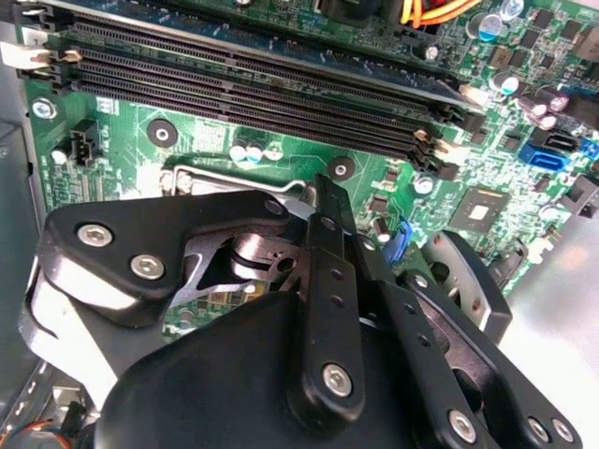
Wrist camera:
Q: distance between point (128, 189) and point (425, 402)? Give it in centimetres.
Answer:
approx 14.4 centimetres
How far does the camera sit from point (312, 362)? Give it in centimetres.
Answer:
Depth: 6.5 centimetres.
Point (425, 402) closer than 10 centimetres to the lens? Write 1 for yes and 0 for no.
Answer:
1
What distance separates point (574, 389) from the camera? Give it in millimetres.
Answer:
Maybe 272 millimetres.
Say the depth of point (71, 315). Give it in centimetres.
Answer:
Approximately 6.9 centimetres.
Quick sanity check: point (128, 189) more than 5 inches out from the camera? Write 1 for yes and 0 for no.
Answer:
1
